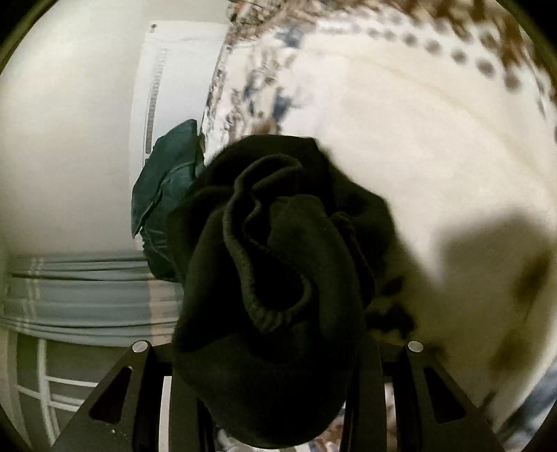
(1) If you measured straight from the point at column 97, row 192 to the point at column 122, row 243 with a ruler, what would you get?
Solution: 54.5 cm.
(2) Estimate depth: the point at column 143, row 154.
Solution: 99.2 cm.
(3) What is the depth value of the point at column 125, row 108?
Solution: 76.5 cm.
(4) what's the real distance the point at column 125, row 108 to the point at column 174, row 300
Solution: 160.1 cm.
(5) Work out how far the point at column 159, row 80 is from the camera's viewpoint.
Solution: 72.0 cm.
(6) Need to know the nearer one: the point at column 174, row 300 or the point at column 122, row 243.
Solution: The point at column 122, row 243.
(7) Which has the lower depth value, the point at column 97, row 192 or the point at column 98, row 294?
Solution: The point at column 97, row 192.
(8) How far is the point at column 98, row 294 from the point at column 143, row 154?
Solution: 145.5 cm.
